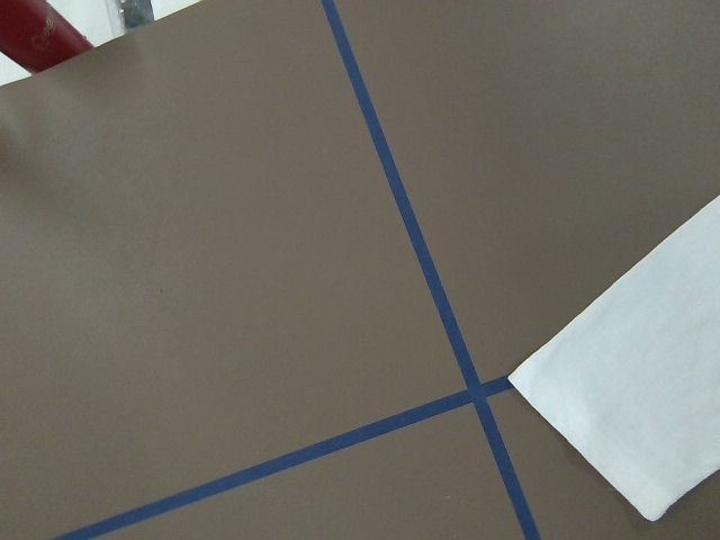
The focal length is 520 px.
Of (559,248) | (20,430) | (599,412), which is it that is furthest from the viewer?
(20,430)

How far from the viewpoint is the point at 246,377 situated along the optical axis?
39.8cm

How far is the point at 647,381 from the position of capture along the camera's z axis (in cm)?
36.0

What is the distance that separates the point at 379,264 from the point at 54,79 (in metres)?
0.34

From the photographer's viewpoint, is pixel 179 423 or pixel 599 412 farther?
pixel 179 423

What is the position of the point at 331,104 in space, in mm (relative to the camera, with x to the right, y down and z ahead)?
(-24, -139, 430)

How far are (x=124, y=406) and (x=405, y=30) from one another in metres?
0.38

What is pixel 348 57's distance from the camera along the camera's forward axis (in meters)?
0.44

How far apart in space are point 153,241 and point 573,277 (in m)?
0.33

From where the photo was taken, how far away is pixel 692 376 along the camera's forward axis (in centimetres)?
35.6

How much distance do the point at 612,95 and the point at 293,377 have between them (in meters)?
0.33

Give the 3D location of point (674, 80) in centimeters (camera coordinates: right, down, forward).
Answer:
(23.8, -14.6, 39.5)

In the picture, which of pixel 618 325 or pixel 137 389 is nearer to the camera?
pixel 618 325

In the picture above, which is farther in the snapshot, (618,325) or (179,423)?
(179,423)

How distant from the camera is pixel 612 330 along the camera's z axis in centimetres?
36.9

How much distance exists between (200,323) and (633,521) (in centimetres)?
33.8

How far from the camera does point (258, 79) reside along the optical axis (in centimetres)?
44.4

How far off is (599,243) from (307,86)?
262 mm

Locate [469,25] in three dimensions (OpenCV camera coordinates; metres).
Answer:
(0.089, -0.202, 0.426)

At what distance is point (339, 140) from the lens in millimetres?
424

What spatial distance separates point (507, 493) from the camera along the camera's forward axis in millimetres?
359

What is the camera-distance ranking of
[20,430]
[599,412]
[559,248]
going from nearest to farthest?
[599,412]
[559,248]
[20,430]

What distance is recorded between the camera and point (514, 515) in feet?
1.17
